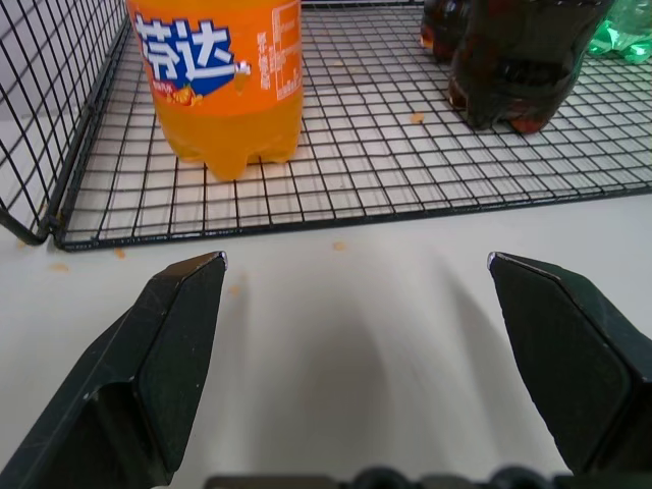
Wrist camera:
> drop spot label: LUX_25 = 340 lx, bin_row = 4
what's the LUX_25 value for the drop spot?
LUX_25 is 340 lx.
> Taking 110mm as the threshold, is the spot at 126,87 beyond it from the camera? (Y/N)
Y.
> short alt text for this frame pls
Gripper facing soda bottles in a wire basket
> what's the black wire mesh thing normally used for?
It's normally used for holding and organizing items.
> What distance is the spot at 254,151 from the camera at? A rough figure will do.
Roughly 172mm.
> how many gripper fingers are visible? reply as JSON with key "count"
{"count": 2}
